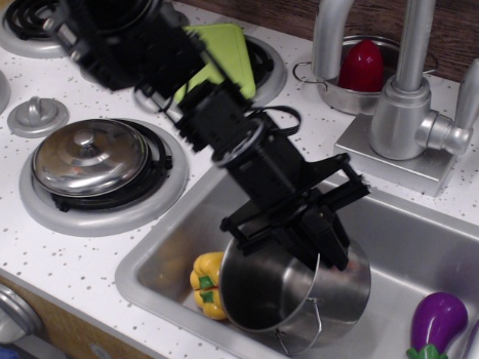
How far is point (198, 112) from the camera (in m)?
0.361
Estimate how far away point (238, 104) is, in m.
0.379
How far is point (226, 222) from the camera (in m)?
0.421
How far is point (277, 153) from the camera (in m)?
0.391
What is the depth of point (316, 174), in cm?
38.6
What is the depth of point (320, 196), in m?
0.402
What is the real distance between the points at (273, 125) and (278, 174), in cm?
4.1
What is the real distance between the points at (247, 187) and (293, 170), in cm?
3.3
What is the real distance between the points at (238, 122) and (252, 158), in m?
0.023
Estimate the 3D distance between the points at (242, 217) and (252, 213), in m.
0.009
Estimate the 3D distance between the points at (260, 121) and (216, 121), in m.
0.030
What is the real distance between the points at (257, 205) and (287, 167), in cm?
3.1
